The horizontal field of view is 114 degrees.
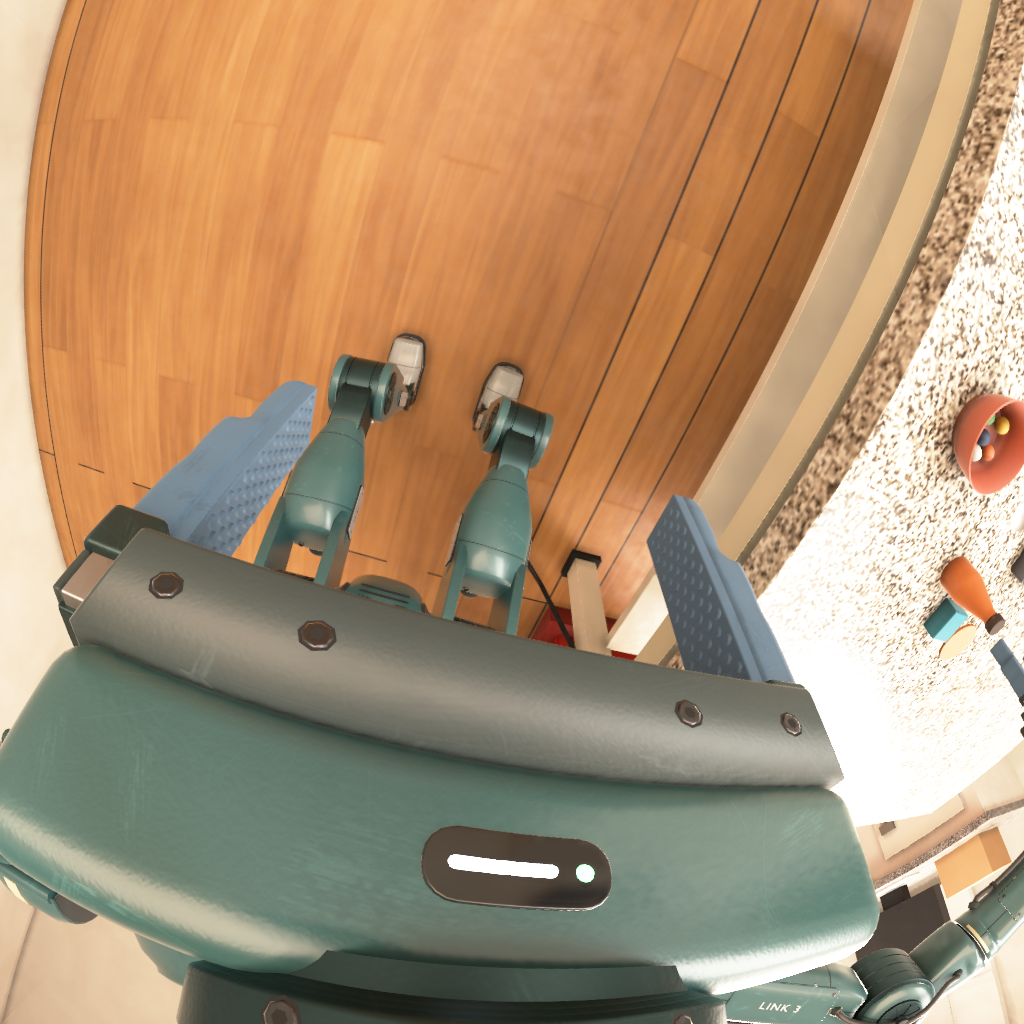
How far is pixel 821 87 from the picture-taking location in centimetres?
81.1

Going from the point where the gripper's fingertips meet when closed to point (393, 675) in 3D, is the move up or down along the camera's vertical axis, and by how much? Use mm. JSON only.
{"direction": "down", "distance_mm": 32}

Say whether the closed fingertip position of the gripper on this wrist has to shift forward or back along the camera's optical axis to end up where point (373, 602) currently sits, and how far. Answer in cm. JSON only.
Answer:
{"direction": "back", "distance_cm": 8.7}

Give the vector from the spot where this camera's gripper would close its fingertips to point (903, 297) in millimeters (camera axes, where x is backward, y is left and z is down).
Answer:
(-234, -402, -204)

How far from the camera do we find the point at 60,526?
5.256 ft

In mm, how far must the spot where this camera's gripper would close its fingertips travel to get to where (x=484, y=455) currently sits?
1288

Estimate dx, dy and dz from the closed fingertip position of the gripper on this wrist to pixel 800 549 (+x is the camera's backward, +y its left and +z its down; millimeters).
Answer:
(-345, -317, 54)

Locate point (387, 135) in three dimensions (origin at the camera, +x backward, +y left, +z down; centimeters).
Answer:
(-95.1, 28.8, -87.1)

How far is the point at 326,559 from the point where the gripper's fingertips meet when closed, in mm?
547

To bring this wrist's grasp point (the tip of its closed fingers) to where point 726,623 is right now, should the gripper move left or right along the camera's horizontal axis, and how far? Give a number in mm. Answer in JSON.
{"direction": "right", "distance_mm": 55}

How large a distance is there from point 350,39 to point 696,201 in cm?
91.8

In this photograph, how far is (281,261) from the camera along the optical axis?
3.656 feet

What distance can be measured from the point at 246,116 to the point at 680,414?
139.7cm

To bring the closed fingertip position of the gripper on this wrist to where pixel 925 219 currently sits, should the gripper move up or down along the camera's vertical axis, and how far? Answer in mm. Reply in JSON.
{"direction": "up", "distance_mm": 307}

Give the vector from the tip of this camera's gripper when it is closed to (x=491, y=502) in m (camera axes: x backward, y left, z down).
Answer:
(-0.592, 0.024, 0.000)

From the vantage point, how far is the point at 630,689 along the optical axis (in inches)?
2.61

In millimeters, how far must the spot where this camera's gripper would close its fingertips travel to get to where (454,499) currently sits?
1371

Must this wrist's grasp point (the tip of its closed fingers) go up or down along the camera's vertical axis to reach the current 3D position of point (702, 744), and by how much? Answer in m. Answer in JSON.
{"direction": "down", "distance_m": 0.045}

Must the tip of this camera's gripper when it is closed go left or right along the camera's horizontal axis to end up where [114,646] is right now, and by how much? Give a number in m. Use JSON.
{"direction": "left", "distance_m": 0.040}

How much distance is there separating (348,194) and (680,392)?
99.0 centimetres
